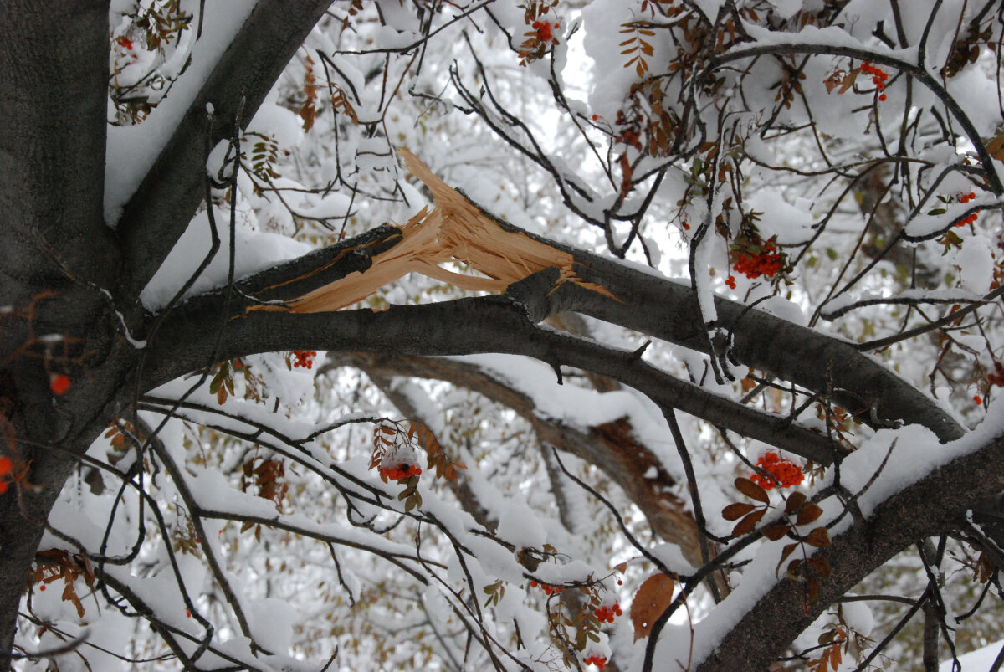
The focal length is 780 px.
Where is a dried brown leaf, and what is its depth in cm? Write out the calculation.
Position in the image: (651, 602)
Edges: (634, 640), (663, 573)
Size in pixels = √((663 - 634)² + (640 - 573)²) = 73 px
Real size ≈ 8.4 cm
Distance = focal length × real size / size in pixels = 780 × 8.4 / 73 = 89.8 cm
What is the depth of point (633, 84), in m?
1.352
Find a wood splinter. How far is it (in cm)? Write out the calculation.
Position in the image: (442, 247)
Edges: (252, 307), (568, 253)
Size in pixels = √((568 - 252)² + (307 - 253)²) = 321 px
Real size ≈ 43.0 cm
Distance = focal length × real size / size in pixels = 780 × 43.0 / 321 = 104.5 cm
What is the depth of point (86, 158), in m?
0.835
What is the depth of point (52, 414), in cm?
88.8
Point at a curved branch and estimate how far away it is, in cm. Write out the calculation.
Position in the image: (458, 340)
Edges: (167, 320), (830, 445)
Size in pixels = √((830 - 167)² + (445 - 320)²) = 675 px
Real size ≈ 82.2 cm
Distance = focal length × real size / size in pixels = 780 × 82.2 / 675 = 95.0 cm
